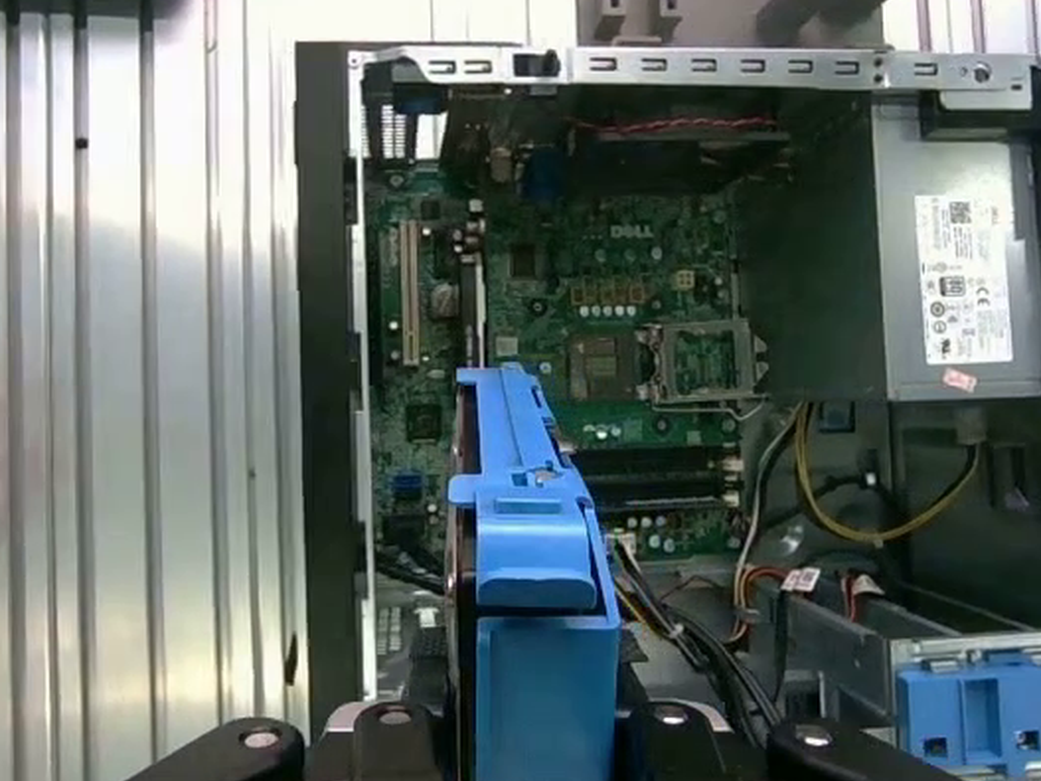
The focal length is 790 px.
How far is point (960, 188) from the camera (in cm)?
35.9
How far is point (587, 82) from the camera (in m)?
0.330
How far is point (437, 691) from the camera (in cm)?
12.6
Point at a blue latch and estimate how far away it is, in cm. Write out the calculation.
Position in the image: (1006, 714)
Edges: (991, 655), (991, 768)
Size in the image = 768 − 655 = 113 px
Real size ≈ 4.7 cm
Distance from the camera = focal length × real size ÷ size in the image = 790 × 4.7 ÷ 113 = 32.9 cm
